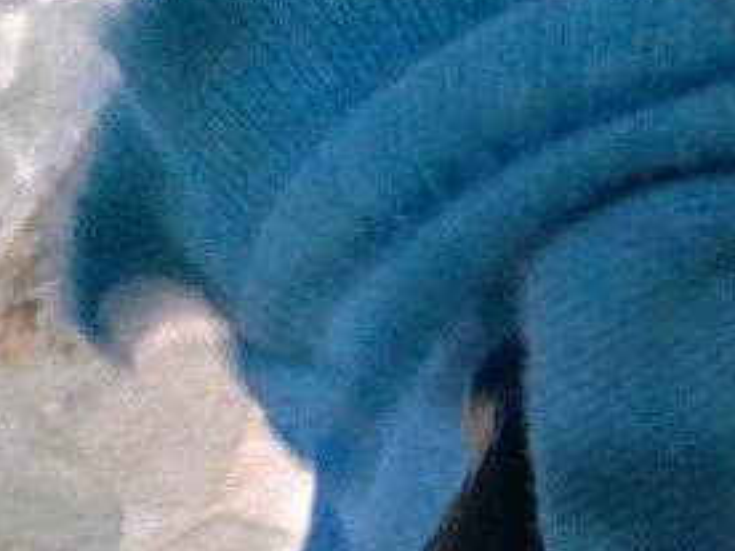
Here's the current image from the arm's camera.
<question>Compute the depth of pixel 715,102 in camera coordinates. Tell me briefly.</question>
<answer>2.3 in, roughly.</answer>
<question>Compute the depth of pixel 126,200 in camera coordinates. Tell me briefly.</question>
<answer>3.8 in, roughly.</answer>
<question>Compute the depth of pixel 555,22 in camera coordinates. Tell me briefly.</question>
<answer>2.4 in, roughly.</answer>
<question>Compute the depth of pixel 603,283 in camera coordinates. Tell me briefly.</question>
<answer>2.3 in, roughly.</answer>
<question>Compute the depth of pixel 382,251 in camera coordinates. Tell me briefly.</question>
<answer>2.9 in, roughly.</answer>
<question>Compute the depth of pixel 235,536 in camera coordinates. Tell me briefly.</question>
<answer>36.4 in, roughly.</answer>
